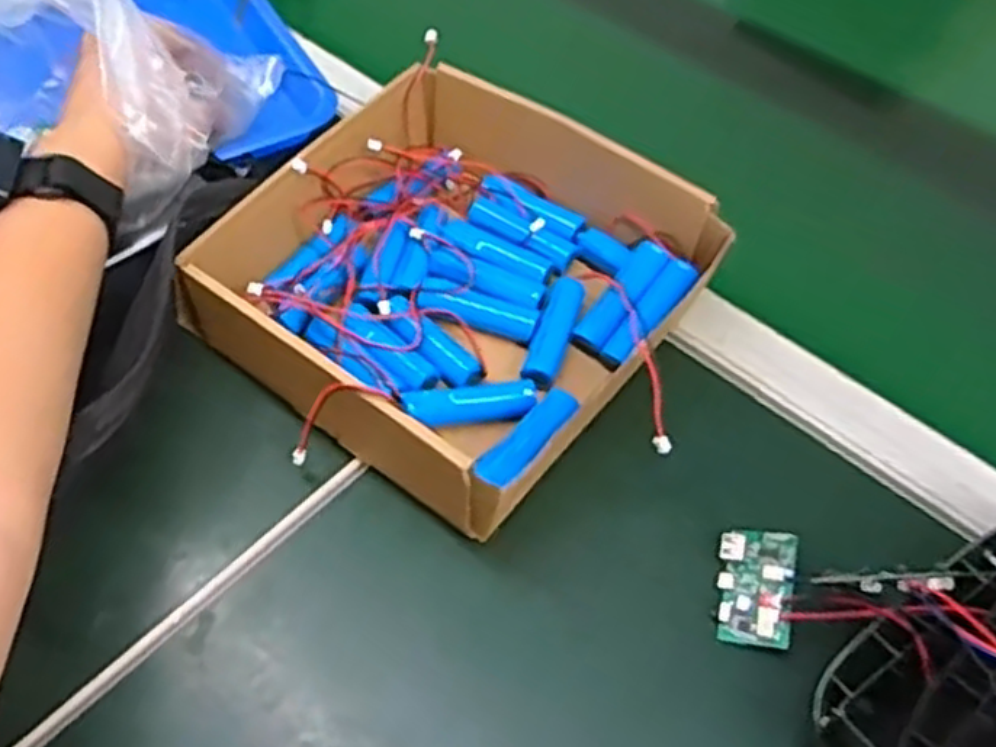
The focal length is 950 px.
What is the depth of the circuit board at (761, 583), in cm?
43.3
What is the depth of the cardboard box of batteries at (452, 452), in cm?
51.2
